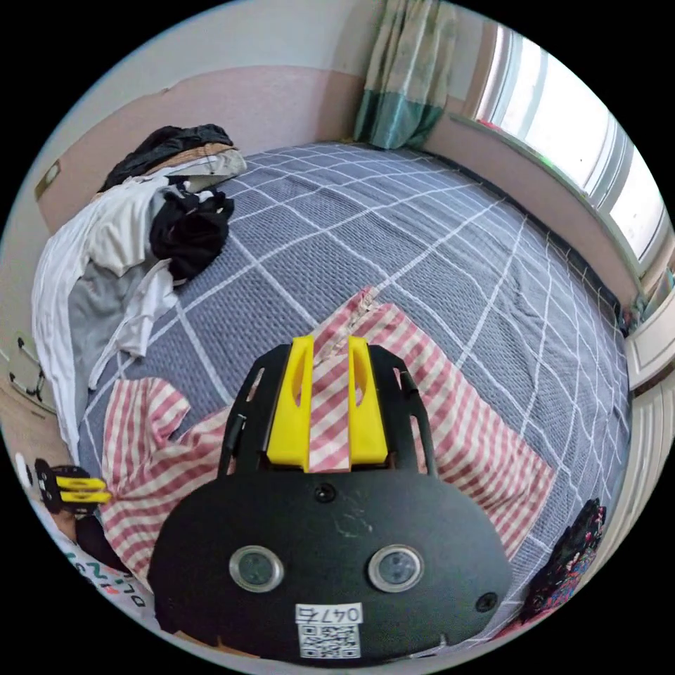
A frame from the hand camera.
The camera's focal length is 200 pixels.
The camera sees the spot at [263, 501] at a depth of 41 mm.
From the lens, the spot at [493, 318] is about 310 mm away.
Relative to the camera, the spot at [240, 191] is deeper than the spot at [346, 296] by 146 mm.
